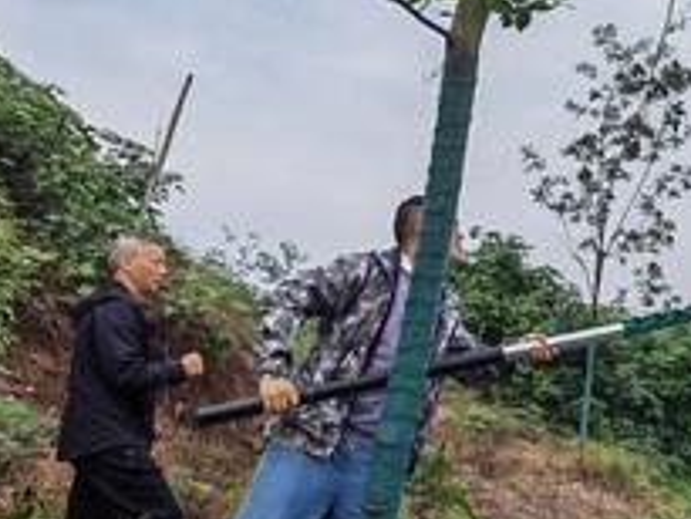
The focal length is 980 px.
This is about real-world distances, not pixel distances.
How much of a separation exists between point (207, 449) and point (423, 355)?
11.5 ft

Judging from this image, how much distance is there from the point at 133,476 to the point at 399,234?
1.13 meters

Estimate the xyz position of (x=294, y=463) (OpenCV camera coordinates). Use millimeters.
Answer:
(-124, 586, 2910)

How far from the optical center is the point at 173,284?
22.6ft

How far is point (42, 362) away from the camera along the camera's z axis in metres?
5.80

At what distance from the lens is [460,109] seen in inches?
96.5

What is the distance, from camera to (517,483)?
762 cm

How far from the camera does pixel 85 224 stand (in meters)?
6.75

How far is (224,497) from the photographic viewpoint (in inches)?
198

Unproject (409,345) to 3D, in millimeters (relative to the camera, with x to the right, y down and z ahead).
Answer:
(175, 220, 2532)

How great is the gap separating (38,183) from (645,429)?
25.9 feet

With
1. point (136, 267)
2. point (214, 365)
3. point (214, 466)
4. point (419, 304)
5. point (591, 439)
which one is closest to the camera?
point (419, 304)

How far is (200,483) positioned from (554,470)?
421cm

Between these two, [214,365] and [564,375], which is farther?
[564,375]

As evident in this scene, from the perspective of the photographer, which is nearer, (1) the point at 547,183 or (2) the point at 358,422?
(2) the point at 358,422

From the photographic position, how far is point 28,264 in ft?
19.3

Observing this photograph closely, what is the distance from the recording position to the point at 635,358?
12192 millimetres

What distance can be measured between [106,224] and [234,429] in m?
1.61

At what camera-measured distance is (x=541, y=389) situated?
11.8 m

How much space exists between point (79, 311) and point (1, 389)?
5.84 ft

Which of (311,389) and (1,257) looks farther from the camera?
(1,257)

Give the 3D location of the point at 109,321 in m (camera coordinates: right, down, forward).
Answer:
(-0.73, 0.21, 3.45)

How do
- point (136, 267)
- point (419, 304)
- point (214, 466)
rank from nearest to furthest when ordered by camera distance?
point (419, 304)
point (136, 267)
point (214, 466)
